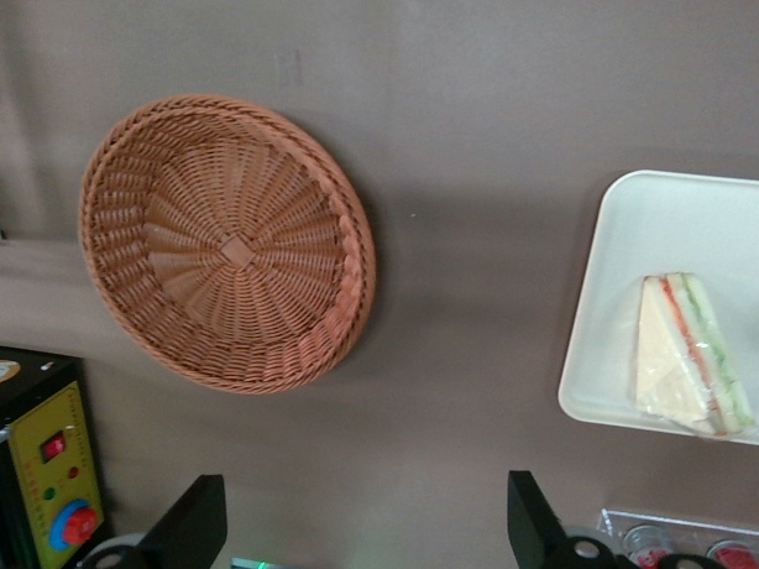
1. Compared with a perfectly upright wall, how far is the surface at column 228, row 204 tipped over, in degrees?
89 deg
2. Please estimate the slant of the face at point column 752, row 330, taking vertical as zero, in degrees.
89 deg
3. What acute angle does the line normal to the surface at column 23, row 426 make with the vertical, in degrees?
89 deg
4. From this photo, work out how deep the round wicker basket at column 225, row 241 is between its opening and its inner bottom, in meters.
0.051 m
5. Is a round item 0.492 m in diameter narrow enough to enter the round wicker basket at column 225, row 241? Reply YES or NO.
NO
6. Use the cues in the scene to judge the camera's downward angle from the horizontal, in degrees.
68 deg
